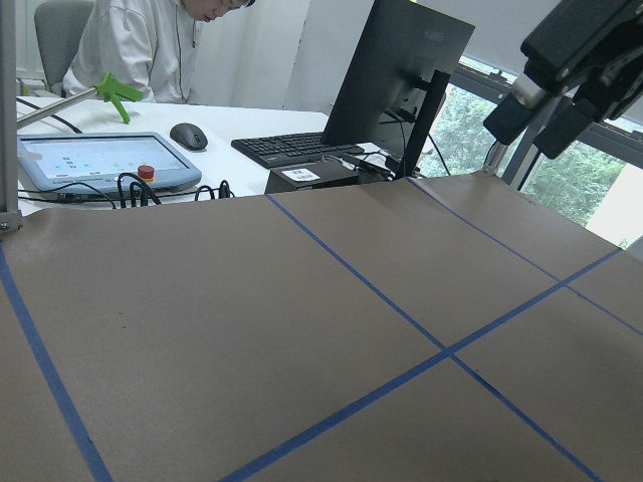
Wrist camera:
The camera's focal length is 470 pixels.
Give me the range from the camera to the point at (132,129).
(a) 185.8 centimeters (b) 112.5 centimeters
b
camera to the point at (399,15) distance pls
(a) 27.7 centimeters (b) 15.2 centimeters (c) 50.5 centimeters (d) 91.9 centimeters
d
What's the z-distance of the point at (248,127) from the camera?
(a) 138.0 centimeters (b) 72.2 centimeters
a
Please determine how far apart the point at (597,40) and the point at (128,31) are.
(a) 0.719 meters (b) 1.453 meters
b
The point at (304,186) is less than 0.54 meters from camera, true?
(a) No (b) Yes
a
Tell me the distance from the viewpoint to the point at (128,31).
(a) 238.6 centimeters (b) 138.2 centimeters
b
